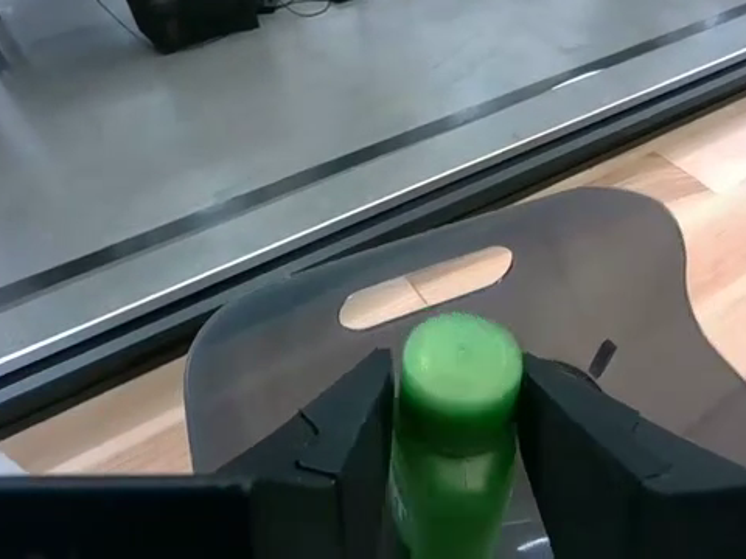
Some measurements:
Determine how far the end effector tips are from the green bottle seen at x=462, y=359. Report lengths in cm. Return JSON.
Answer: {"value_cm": 1.8}
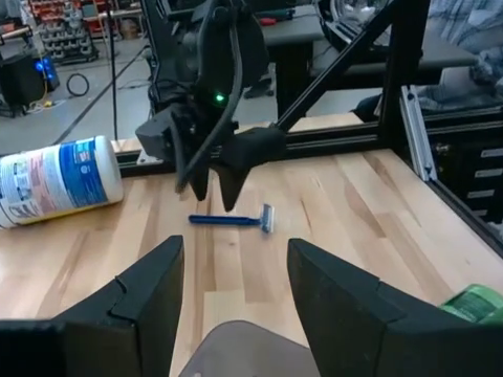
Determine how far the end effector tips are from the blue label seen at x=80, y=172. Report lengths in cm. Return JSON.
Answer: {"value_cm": 42.0}
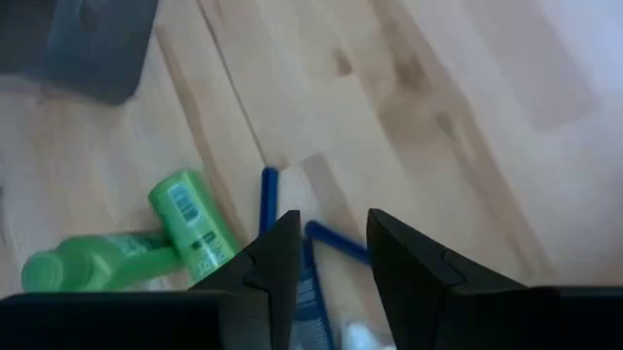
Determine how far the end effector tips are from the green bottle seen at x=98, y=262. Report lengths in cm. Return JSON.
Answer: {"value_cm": 13.1}
